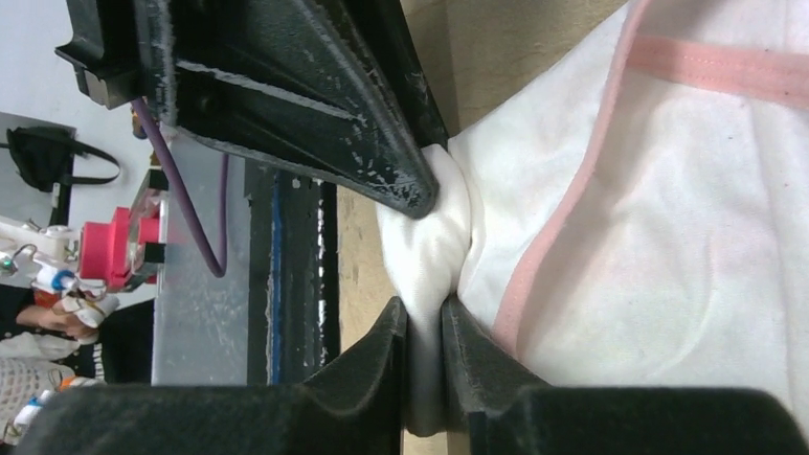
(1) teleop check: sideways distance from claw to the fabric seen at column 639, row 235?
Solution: 50 millimeters to the right or so.
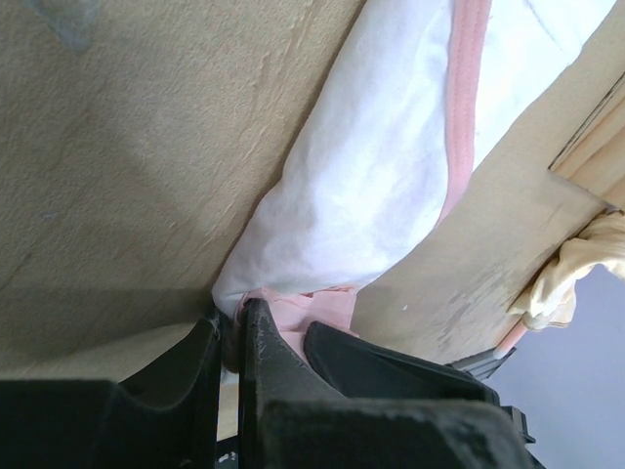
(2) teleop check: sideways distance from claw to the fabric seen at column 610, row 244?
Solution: 352 millimeters to the right or so.
